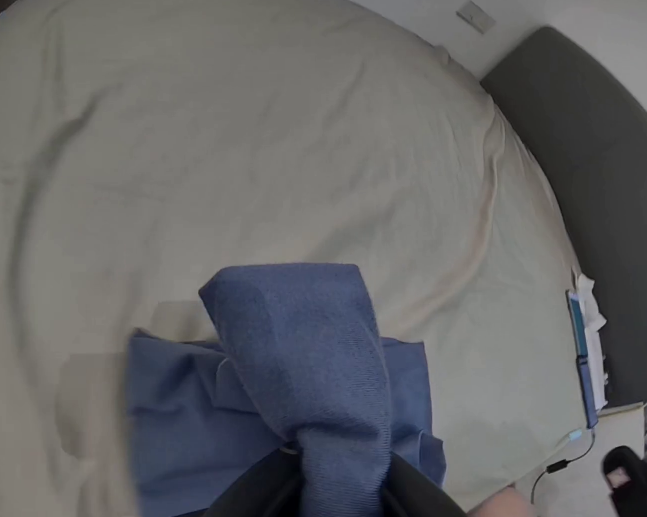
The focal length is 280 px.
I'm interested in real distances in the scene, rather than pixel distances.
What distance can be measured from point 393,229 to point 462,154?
32.2 centimetres

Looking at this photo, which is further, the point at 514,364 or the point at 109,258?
the point at 514,364

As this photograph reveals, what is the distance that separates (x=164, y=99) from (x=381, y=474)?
375 mm

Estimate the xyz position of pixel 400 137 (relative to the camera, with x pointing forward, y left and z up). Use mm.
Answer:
(412, -115, 192)

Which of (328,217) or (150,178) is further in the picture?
(328,217)

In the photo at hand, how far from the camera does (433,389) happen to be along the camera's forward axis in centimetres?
23.7

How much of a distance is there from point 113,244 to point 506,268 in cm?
50.0

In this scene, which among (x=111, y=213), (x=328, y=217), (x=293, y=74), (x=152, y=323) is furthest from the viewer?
(x=293, y=74)

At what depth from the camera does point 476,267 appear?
0.35m

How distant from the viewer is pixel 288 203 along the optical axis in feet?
0.86

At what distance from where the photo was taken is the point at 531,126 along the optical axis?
845mm

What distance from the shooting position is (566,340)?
1.372ft

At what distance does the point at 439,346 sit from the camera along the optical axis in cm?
26.3

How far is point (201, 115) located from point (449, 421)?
0.41m

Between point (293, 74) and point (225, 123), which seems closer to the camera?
point (225, 123)

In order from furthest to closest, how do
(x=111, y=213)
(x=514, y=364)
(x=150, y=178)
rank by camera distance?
(x=514, y=364)
(x=150, y=178)
(x=111, y=213)

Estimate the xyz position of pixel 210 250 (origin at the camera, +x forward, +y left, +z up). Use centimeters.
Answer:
(21.2, 8.8, 0.8)

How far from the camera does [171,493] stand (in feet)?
0.38

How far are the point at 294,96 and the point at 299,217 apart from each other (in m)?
0.21

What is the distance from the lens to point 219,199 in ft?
0.77

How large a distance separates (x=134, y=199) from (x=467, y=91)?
1031 millimetres

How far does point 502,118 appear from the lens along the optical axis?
2.925 feet

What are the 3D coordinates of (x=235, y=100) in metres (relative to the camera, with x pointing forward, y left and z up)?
(0.304, 0.106, 0.193)
